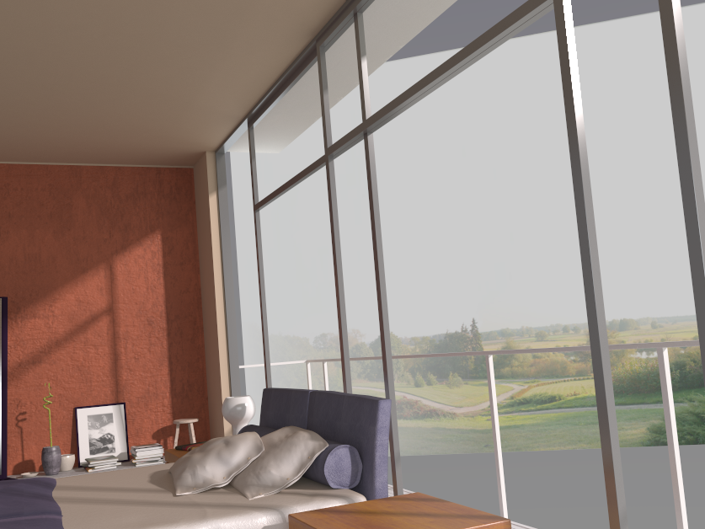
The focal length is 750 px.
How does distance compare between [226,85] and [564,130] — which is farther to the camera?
[564,130]

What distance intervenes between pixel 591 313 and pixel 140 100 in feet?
13.7

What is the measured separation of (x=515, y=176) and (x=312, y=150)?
6.75m

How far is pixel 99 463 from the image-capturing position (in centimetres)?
650

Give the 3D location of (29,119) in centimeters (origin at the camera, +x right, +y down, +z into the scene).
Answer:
(-254, -114, 588)

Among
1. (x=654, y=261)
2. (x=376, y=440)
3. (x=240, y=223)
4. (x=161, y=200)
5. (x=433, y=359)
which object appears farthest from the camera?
(x=240, y=223)

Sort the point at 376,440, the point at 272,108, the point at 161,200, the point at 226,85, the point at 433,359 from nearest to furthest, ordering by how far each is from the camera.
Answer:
the point at 376,440 → the point at 226,85 → the point at 272,108 → the point at 161,200 → the point at 433,359

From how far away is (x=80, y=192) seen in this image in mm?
7221

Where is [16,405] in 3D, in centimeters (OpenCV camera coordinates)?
(-307, 129, 674)

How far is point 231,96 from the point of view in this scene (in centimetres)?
576

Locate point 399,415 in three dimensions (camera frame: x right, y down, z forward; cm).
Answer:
(149, 478, 2350)

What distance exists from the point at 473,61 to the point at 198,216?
188 inches

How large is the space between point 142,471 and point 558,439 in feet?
65.1

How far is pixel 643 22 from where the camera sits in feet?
74.1

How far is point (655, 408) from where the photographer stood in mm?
21556

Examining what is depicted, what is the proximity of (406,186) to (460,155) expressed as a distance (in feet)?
6.40

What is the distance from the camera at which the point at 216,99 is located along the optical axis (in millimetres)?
5800

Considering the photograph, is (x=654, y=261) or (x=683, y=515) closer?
(x=683, y=515)

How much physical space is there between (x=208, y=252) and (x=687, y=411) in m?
18.4

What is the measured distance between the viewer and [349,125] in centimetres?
2478

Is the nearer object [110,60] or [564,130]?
[110,60]

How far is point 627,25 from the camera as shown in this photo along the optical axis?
22.7 meters

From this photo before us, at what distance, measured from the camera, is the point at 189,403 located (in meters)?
7.37
